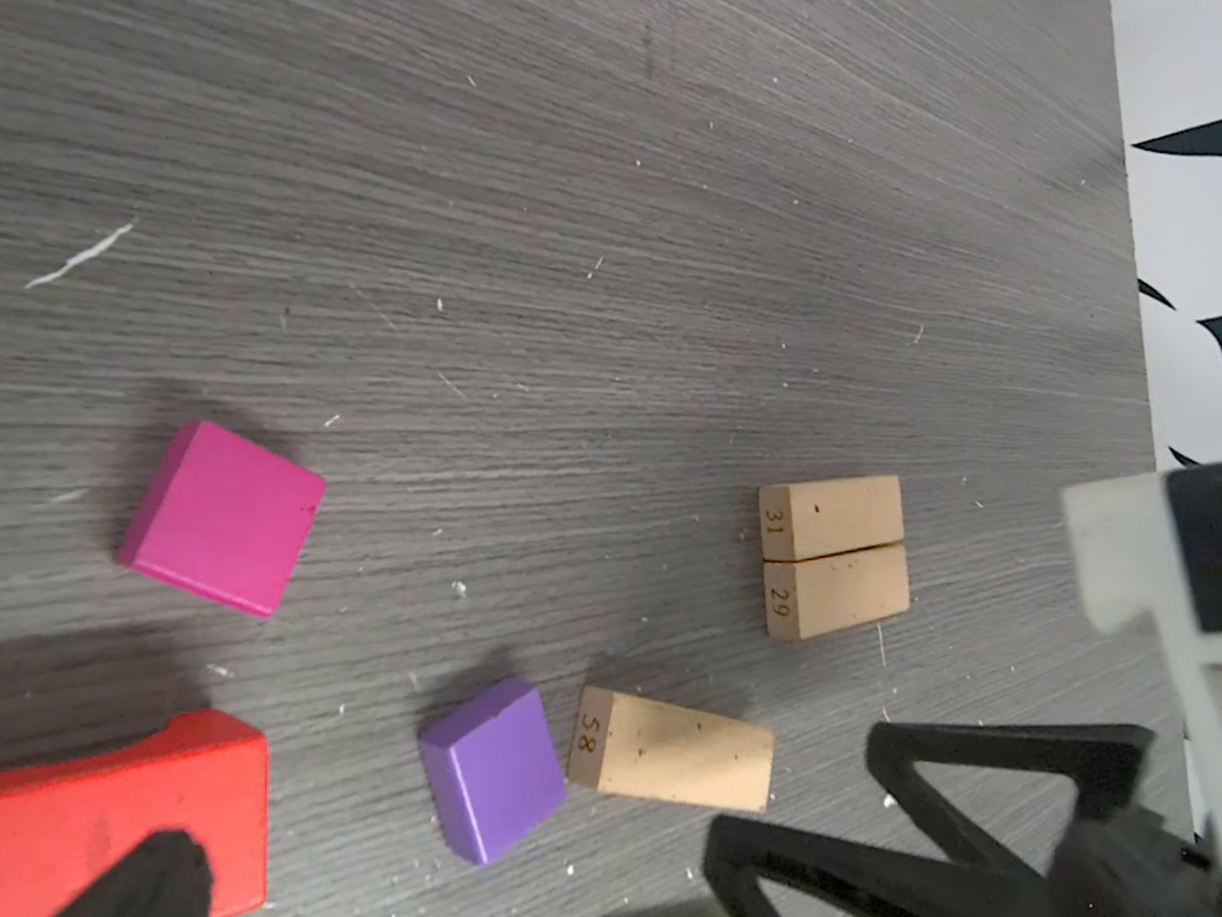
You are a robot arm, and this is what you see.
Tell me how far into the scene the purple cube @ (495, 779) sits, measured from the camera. about 21 centimeters
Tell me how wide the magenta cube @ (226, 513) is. about 3 centimeters
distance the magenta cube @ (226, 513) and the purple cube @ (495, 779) about 9 centimeters
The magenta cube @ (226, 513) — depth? about 18 centimeters
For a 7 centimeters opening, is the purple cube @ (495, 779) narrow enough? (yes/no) yes
